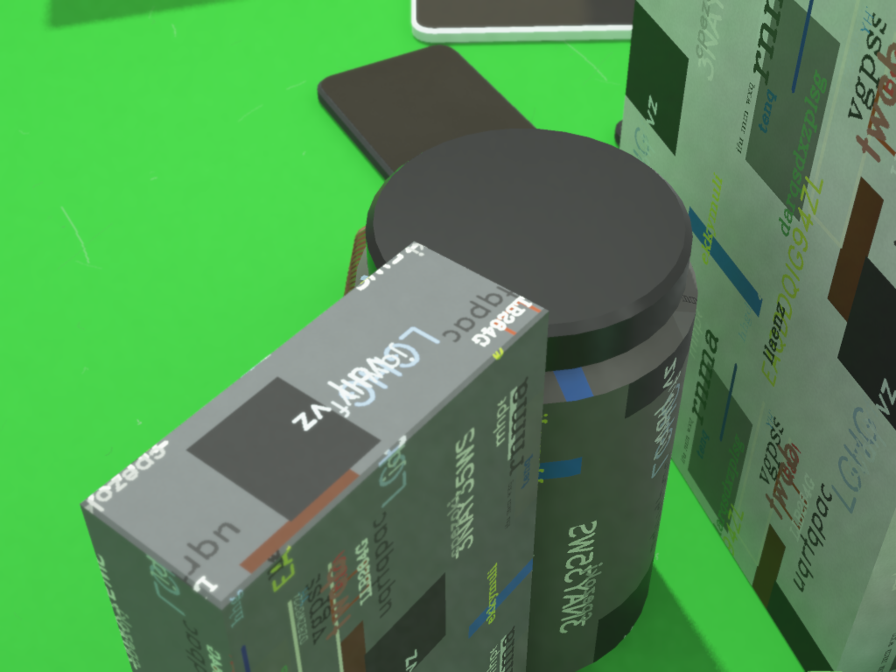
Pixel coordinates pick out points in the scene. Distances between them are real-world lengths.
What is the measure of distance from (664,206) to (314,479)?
0.436 ft

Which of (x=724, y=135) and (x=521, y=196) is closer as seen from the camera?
(x=521, y=196)

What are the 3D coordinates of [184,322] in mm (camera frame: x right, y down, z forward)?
(-102, -5, 507)

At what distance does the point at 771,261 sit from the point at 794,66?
57mm

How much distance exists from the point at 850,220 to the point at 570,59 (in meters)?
0.347

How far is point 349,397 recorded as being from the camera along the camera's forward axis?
246 millimetres

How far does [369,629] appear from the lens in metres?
0.263

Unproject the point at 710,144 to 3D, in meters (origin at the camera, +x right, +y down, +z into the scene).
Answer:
(0.074, -0.054, 0.372)

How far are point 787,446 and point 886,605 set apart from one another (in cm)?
5.0

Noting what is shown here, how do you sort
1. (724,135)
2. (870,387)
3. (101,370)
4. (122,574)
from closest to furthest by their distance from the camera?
(122,574)
(870,387)
(724,135)
(101,370)

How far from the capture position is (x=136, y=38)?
0.658 m

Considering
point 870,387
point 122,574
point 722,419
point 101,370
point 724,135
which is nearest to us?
point 122,574

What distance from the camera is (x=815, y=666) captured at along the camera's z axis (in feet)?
1.270

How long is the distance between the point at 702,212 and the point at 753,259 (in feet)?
0.098

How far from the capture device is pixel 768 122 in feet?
1.110

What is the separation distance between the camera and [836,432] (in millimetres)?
343

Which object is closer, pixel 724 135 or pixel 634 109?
pixel 724 135

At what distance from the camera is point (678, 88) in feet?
1.256

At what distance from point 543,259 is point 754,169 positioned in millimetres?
77

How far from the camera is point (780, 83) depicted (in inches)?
12.93

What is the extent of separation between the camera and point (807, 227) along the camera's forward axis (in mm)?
332

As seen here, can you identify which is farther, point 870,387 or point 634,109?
point 634,109

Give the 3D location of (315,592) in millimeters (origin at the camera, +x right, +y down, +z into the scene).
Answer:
(-24, 46, 237)
